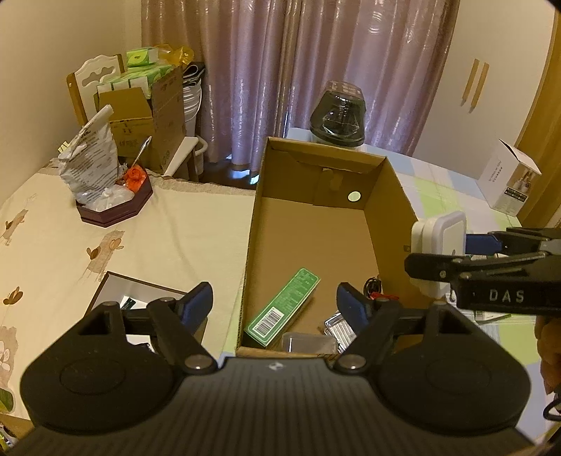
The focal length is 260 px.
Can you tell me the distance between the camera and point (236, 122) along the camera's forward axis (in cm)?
159.5

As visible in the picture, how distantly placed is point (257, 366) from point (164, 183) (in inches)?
38.72

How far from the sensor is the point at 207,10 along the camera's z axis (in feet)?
3.592

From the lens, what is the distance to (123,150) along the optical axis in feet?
2.999

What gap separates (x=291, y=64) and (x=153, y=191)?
39.87 inches

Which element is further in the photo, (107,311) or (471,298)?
(471,298)

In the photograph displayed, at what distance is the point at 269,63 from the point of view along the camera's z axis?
1.263 meters

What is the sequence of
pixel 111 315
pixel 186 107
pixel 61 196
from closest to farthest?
1. pixel 111 315
2. pixel 61 196
3. pixel 186 107

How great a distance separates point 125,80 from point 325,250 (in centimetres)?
93.1

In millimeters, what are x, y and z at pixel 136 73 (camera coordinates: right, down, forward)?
(-567, -611, 828)

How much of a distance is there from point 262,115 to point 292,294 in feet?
4.628

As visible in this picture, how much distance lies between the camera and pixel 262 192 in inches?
19.33

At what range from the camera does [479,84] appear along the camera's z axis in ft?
2.441

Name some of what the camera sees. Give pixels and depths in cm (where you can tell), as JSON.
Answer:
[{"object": "black-lidded jar", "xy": [338, 116], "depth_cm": 50.2}, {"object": "clear plastic container", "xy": [309, 343]}, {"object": "green carton", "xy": [284, 309], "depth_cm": 28.5}, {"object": "framed panel", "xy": [141, 296], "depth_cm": 55.4}, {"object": "white square night light", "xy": [439, 231], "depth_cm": 16.1}, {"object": "open cardboard box", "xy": [389, 218], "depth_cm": 39.2}]

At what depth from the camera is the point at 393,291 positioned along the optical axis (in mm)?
344

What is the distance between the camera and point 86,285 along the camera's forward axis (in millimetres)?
594

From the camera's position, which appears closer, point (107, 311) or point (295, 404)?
point (295, 404)

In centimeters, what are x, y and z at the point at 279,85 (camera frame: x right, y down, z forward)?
(2.3, -79.7, 136.7)
